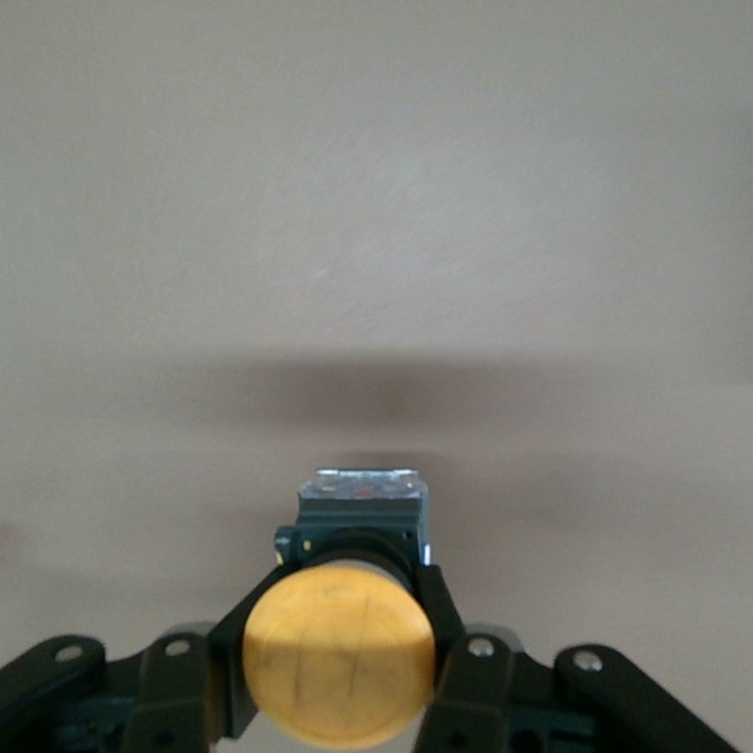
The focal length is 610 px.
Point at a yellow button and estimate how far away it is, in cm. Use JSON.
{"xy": [338, 647], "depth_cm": 11.6}
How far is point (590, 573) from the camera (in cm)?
26.7
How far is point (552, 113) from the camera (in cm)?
24.4
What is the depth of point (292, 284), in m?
0.252
